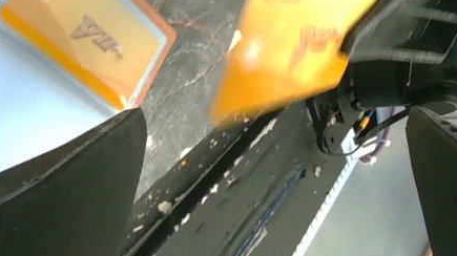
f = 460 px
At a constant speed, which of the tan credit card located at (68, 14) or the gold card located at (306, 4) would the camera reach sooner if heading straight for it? The gold card.
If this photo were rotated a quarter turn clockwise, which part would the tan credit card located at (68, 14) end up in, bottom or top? Top.
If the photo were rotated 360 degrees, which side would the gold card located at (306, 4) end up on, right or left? Right.
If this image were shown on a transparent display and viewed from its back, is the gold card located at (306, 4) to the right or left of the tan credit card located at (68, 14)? Left.
